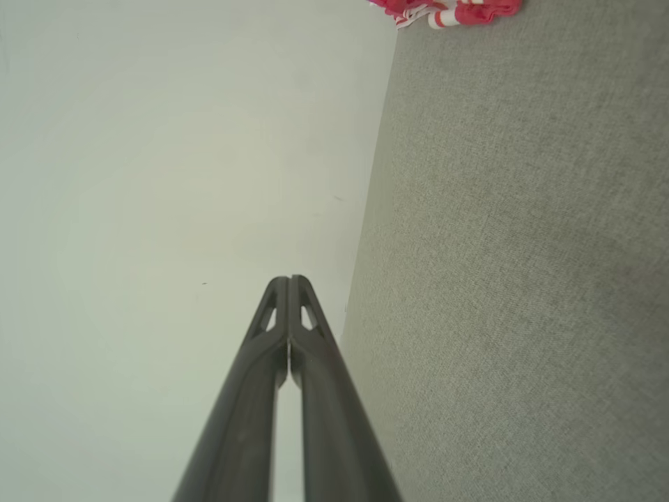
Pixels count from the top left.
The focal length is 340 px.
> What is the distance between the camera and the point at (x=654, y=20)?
13.2 cm
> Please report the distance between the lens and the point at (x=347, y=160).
58.9 cm
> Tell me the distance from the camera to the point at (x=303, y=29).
51.0 cm
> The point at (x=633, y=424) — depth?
12.6 cm
